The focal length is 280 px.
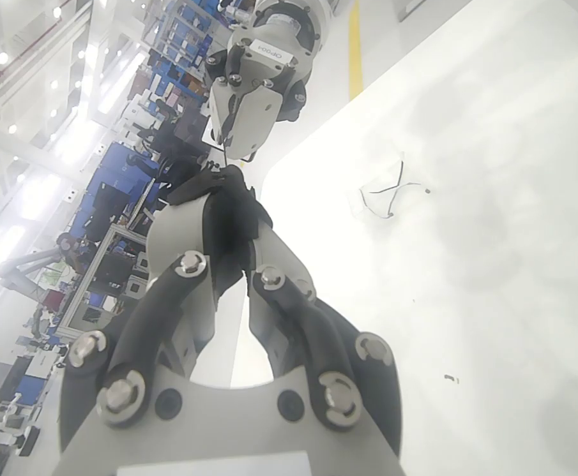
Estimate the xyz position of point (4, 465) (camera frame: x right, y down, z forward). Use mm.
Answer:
(-4546, 3618, 4186)

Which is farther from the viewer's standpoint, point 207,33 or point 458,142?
point 207,33

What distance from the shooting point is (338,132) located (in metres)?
0.615

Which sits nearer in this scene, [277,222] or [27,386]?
[277,222]

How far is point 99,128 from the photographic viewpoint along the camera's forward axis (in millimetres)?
5120

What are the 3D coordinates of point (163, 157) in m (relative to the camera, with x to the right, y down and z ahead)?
(-1.846, -1.179, 3.775)

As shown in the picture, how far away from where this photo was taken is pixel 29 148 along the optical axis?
14.612 feet

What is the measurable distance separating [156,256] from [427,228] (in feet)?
1.170

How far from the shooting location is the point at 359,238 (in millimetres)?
461

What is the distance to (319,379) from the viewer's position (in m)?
0.070

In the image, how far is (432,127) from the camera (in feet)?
1.434

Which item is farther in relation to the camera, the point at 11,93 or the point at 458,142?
the point at 11,93

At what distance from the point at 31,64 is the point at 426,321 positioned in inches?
271.18

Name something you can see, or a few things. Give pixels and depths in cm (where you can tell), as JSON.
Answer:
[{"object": "thin zip tie", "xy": [224, 159]}, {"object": "worktop", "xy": [510, 300], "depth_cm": 30.6}]

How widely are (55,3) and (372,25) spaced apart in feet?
19.529

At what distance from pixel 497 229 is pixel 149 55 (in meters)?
6.232

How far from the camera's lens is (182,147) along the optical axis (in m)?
3.954

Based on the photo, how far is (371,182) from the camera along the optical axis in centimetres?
48.6
